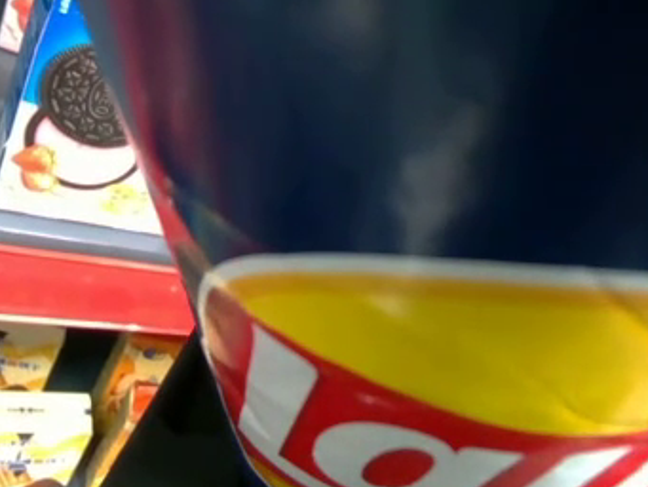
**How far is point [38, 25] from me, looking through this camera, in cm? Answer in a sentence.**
Point [38, 25] appears at a camera distance of 29.1cm.

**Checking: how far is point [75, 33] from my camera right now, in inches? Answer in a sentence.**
Point [75, 33] has a depth from the camera of 11.3in.

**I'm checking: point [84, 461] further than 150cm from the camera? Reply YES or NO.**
NO

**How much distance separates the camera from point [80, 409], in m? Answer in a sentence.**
The camera is separated from point [80, 409] by 0.566m.

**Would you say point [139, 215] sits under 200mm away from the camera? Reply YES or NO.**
NO

